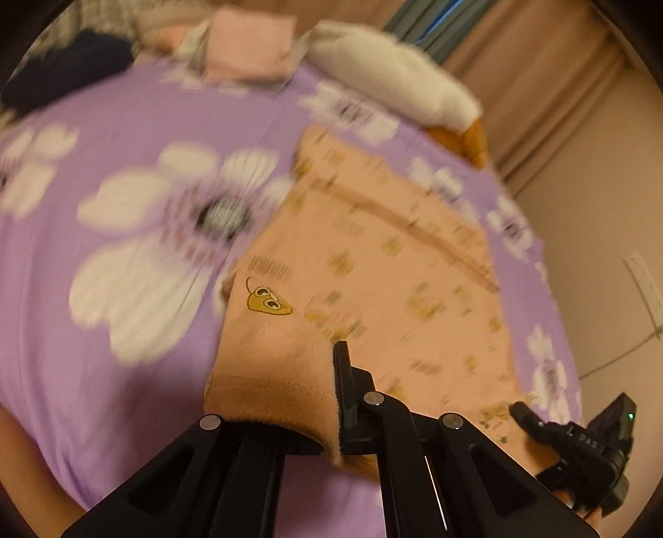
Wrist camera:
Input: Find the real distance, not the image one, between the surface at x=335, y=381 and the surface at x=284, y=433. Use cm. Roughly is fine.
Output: 3 centimetres
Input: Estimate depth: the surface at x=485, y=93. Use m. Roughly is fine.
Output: 0.91 metres
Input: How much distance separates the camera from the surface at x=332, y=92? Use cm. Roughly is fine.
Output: 50 centimetres
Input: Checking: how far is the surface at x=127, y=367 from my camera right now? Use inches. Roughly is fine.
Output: 4 inches
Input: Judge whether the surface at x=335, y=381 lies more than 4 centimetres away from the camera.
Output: yes
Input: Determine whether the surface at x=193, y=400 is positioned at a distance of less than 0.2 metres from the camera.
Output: yes
